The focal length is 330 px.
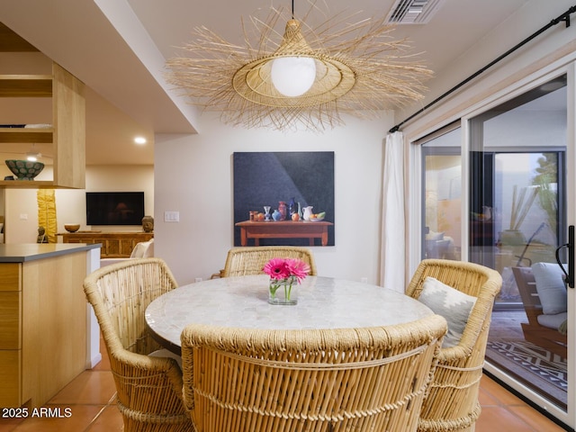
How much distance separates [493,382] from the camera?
219 cm

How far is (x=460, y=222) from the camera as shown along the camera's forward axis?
2.66 meters

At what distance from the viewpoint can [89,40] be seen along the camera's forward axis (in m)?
1.80

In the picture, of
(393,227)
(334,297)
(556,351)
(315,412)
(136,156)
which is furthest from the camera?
(136,156)

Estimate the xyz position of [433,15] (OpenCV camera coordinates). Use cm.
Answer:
(90, -124, 204)

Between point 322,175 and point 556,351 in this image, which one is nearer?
point 556,351

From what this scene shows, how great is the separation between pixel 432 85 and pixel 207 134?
7.76 ft

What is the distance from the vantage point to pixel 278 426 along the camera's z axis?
22.8 inches

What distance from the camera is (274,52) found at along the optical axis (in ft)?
3.93

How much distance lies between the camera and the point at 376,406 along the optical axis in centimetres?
58

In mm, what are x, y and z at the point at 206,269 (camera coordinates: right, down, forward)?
(-918, 604, 3705)

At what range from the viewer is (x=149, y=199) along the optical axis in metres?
7.36

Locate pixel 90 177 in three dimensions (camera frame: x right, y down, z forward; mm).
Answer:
(-4411, -854, 7340)

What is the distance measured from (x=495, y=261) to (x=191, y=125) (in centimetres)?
298

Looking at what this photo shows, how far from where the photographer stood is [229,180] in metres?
3.71

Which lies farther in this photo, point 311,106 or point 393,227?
point 393,227

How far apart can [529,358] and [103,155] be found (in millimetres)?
6854

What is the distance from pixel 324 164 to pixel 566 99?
2.23m

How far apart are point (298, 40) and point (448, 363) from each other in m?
1.27

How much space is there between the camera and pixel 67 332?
2139 millimetres

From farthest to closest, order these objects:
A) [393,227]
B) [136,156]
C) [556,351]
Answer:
[136,156] → [393,227] → [556,351]

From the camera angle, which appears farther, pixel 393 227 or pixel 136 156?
pixel 136 156

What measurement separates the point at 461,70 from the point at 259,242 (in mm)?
2489
